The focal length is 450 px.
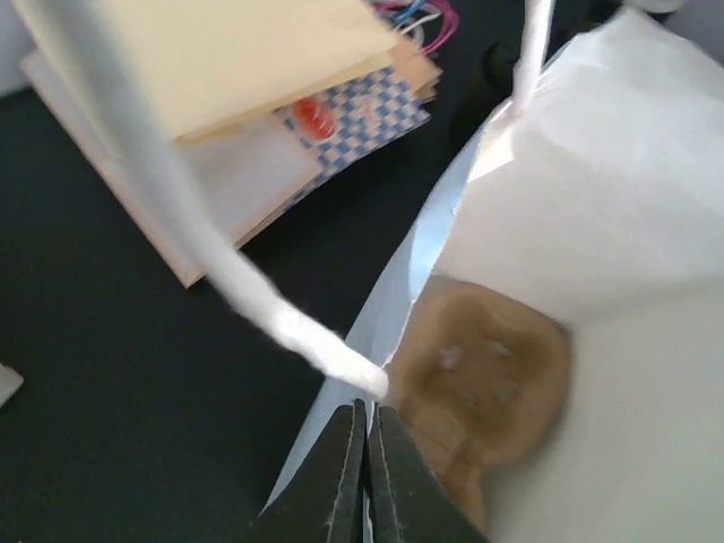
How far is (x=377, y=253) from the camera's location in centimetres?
40.0

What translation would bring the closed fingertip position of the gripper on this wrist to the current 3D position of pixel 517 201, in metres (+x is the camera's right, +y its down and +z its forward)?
(0.066, -0.065, 0.096)

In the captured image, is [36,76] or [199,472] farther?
[36,76]

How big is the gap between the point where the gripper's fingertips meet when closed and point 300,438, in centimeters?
25.1

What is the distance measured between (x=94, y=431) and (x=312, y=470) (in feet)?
1.078

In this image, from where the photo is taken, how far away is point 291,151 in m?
0.372

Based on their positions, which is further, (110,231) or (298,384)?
(110,231)

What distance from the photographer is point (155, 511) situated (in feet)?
0.998

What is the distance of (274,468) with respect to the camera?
1.061 ft

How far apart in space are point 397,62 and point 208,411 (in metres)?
0.369

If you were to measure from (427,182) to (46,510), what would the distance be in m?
0.399

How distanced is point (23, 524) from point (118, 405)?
0.291 ft

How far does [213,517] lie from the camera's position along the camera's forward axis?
1.007 ft

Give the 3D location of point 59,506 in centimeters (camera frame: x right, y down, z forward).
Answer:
(-20.7, 15.8, 29.9)

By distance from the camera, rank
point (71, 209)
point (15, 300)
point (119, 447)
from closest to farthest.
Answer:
1. point (119, 447)
2. point (15, 300)
3. point (71, 209)

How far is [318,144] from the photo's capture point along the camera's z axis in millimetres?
388

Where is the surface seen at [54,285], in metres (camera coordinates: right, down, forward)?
(-0.250, 0.009, 0.355)

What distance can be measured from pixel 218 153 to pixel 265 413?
0.707ft

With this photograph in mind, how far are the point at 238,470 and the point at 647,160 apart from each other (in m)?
0.312

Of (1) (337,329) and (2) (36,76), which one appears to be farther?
(2) (36,76)

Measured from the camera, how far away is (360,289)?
1.264 feet

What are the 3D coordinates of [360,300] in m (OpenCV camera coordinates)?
(-0.003, 0.022, 0.381)

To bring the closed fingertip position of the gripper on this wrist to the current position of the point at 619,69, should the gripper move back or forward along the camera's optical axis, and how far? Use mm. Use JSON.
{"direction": "forward", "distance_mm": 31}

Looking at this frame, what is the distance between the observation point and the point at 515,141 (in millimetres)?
162

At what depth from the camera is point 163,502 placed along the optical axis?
307mm

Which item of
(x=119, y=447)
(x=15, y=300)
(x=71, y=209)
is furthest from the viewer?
(x=71, y=209)

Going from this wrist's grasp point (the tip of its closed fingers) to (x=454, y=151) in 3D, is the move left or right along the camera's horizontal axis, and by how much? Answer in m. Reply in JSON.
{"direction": "right", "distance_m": 0.093}
